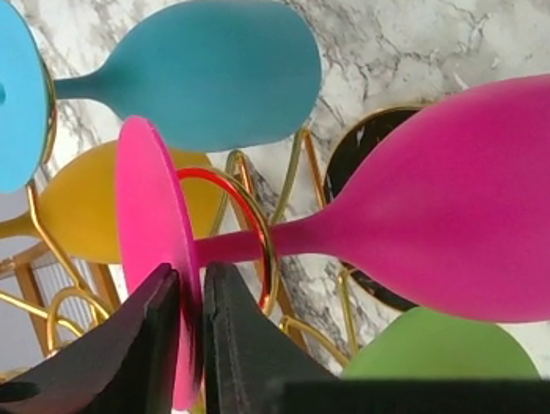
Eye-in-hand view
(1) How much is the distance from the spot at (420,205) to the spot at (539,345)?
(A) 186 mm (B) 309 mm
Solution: B
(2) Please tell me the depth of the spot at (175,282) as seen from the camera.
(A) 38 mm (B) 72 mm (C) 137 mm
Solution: C
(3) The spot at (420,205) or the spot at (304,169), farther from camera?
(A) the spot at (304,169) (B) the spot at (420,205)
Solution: A
